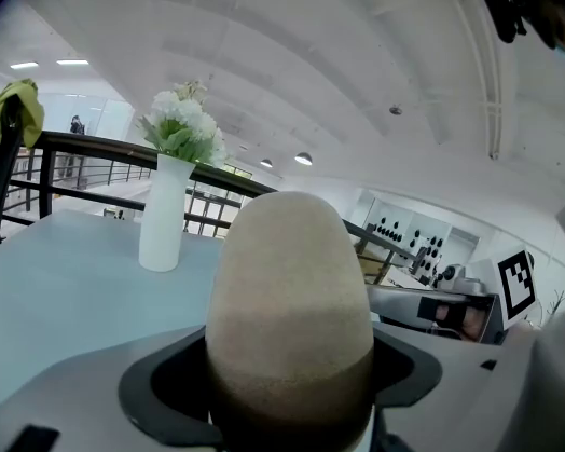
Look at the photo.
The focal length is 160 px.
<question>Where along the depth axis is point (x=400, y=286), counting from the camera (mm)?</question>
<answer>1127 millimetres.</answer>
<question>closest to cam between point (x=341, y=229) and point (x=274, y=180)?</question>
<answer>Point (x=341, y=229).</answer>
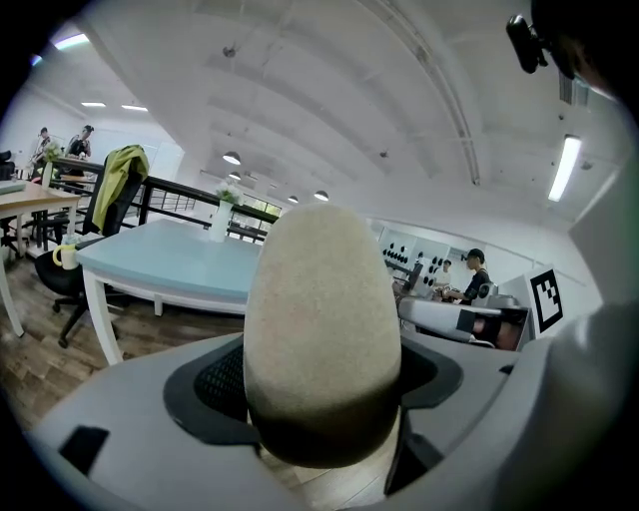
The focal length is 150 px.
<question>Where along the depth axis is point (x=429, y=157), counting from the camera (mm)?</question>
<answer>2578 millimetres.</answer>
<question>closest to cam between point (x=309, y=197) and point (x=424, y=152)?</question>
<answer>Point (x=424, y=152).</answer>
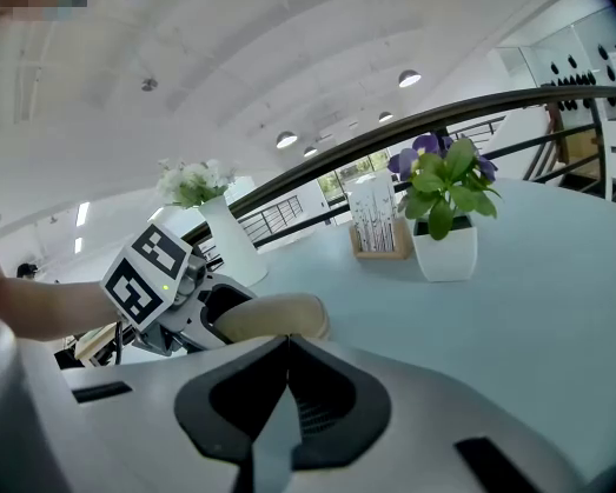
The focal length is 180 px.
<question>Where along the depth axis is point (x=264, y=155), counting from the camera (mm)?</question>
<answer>5252 millimetres.</answer>
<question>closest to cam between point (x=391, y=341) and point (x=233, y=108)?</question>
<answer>Point (x=391, y=341).</answer>
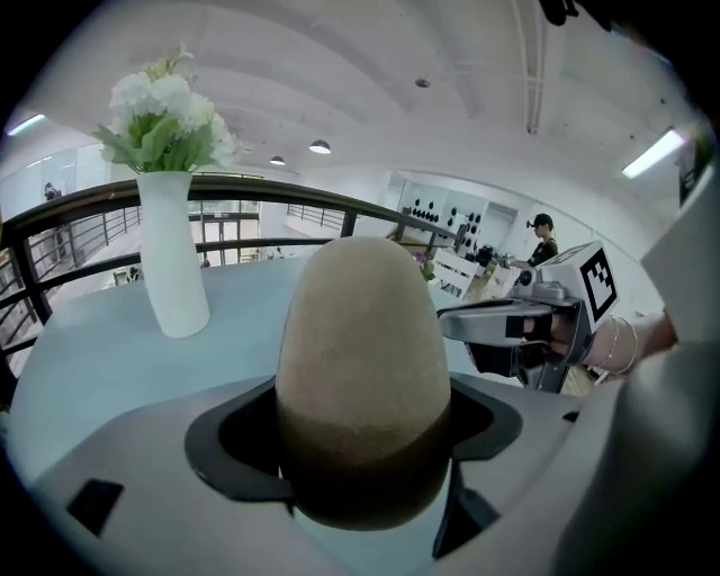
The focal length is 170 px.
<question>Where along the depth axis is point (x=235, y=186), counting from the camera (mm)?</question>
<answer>424 millimetres.</answer>
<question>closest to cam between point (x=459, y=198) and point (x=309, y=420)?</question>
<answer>Point (x=309, y=420).</answer>
